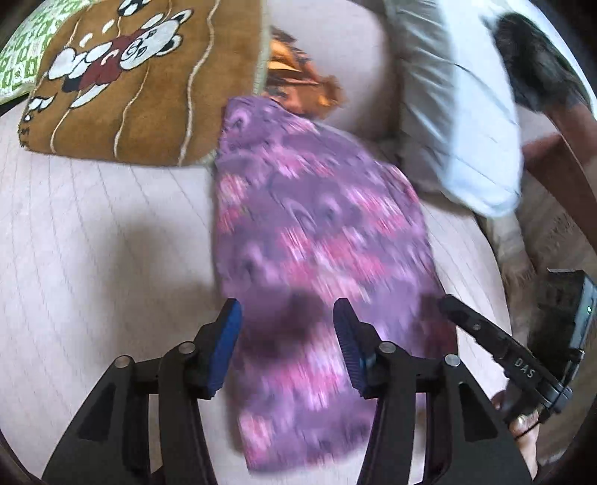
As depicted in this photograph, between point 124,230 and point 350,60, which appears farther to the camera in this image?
point 350,60

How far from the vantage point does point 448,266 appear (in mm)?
269

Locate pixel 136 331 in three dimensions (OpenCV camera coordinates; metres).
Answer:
(-0.109, 0.062, 0.130)

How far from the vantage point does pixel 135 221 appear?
0.525 ft

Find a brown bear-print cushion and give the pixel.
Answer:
(123, 78)

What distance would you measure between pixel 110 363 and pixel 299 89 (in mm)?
349

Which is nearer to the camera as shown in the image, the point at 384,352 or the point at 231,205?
the point at 384,352

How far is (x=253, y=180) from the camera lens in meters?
0.185

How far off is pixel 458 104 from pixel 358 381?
32.0 cm

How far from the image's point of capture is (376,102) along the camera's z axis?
0.974 feet

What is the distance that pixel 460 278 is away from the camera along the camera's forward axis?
0.270m

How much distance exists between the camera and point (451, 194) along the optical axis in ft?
0.859

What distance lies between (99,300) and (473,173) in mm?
442

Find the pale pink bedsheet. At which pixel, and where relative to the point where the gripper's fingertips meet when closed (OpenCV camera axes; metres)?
(93, 223), offset (-0.169, -0.053, 0.014)

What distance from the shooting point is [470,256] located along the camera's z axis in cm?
30.4

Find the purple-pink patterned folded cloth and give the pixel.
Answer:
[317, 238]

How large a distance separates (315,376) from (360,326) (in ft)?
0.205

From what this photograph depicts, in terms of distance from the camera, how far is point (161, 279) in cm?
15.2

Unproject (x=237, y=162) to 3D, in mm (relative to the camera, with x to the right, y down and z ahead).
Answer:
(-46, -73, 191)

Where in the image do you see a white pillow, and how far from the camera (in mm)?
(459, 111), 194 mm
